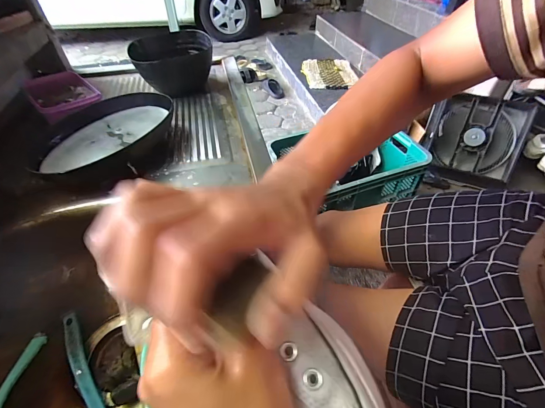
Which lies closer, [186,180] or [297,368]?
[297,368]

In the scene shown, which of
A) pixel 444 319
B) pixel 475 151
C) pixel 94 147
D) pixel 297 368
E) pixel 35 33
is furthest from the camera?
pixel 475 151

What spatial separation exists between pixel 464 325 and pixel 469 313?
0.66 inches

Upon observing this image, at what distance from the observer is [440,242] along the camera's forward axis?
43.5 centimetres

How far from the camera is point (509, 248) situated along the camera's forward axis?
0.358 meters

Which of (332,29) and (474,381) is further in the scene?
(332,29)

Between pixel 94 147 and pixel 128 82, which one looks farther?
pixel 128 82

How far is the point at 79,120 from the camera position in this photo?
0.470 metres

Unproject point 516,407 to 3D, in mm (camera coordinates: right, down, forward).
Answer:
(259, 216, 299)

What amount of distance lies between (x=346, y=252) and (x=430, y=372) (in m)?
0.230

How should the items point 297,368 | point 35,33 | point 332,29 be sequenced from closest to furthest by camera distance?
point 297,368 → point 35,33 → point 332,29

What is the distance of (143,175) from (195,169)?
7.5cm

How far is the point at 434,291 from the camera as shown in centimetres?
39.8

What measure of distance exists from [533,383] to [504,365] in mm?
25

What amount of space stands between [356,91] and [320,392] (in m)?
0.281

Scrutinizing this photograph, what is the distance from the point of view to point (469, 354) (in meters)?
0.331

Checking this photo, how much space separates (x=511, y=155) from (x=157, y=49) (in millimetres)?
1430

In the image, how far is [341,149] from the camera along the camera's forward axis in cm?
25.0

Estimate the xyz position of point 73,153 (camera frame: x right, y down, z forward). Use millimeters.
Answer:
(-292, -74, 414)

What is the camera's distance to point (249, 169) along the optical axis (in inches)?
16.59

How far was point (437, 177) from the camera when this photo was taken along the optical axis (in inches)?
50.63

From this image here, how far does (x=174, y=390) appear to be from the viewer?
0.139 metres

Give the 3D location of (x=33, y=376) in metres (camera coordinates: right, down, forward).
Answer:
(-0.289, 0.209, 0.340)
